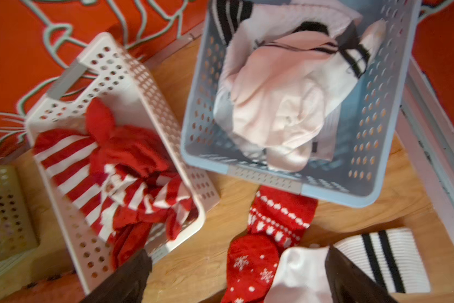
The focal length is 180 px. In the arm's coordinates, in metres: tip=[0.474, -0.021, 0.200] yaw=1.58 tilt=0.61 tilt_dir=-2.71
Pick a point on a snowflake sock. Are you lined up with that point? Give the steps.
Snowflake sock: pixel (280, 211)
Spot straight below the gripper: (272, 204)
Gap right in the image ≈ 0.011 m
Gap up in the image ≈ -0.009 m
Image right, in the arm's axes = (cos(yaw), sin(yaw)) = (cos(1.58), sin(1.58)) = (-0.009, 1.000)
Image up, in the arm's axes = (-sin(yaw), cos(yaw)) = (-1.000, -0.009)
Move = gap right · image right + gap up · image up = 0.011 · (-0.009, 1.000) + (-0.009) · (-1.000, -0.009) = (0.009, 0.011) m
Goal = tip + move = (0.474, -0.021) + (0.009, 0.011) = (0.483, -0.010) m
Distance to move = √(0.009² + 0.011²) = 0.014 m
Lined up (within 0.02 m)? 0.014 < 0.02, so yes
